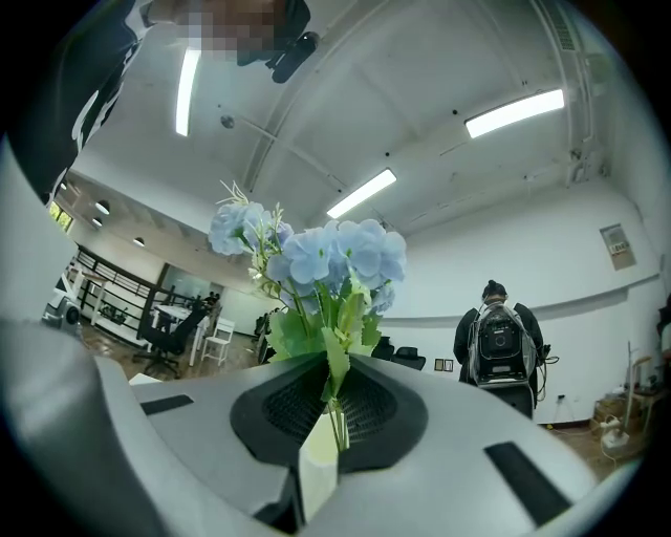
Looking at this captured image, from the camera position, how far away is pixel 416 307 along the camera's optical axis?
234.6 cm

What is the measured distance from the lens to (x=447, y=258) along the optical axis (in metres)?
2.175

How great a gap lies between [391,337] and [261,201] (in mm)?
3620

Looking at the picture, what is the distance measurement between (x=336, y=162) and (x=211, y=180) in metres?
2.412

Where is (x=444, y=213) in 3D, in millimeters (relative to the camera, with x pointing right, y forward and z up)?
(1803, 2238, 984)

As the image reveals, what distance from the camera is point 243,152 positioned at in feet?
7.074

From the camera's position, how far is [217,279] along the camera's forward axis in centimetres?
481.4

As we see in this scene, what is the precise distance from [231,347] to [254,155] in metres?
4.341

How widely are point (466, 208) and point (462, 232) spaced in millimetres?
405

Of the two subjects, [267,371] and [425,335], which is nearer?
[267,371]

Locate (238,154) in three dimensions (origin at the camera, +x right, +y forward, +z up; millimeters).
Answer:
(-1745, 2198, 2128)

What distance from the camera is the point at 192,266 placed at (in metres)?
4.442

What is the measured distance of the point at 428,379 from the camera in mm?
64

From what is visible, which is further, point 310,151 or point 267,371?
point 310,151

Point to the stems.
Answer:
(334, 404)

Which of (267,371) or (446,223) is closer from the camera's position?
(267,371)

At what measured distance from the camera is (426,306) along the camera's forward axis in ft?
7.306

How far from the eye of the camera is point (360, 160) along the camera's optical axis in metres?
2.069
